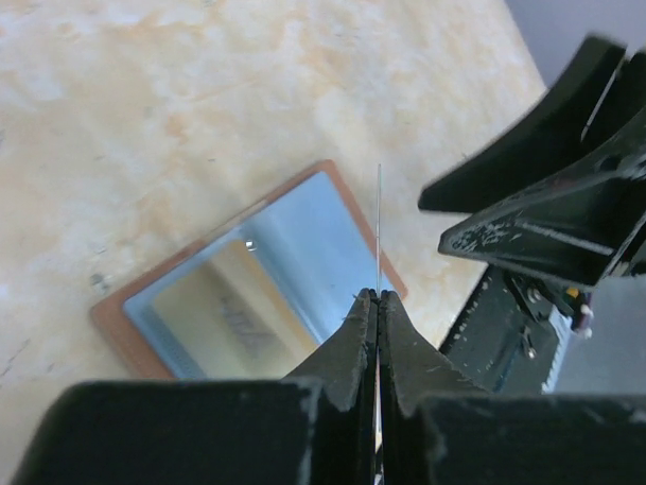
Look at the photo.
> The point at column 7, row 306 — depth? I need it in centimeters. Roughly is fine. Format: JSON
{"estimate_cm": 18}
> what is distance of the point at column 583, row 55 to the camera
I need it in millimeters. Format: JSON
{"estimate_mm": 207}
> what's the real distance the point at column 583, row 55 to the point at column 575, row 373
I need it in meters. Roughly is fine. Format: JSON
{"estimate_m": 0.35}
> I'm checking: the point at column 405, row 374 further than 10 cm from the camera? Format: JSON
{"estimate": false}
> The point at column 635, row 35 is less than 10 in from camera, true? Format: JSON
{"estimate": false}
